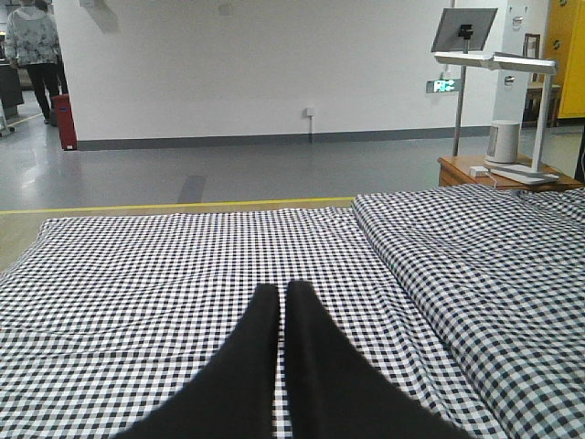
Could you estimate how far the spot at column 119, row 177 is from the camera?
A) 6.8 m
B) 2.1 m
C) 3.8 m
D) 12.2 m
C)
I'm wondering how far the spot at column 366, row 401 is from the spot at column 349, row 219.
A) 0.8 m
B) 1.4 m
B)
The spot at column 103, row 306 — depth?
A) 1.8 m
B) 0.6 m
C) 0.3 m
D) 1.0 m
D)
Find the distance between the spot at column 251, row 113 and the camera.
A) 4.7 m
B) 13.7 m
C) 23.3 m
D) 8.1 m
A)
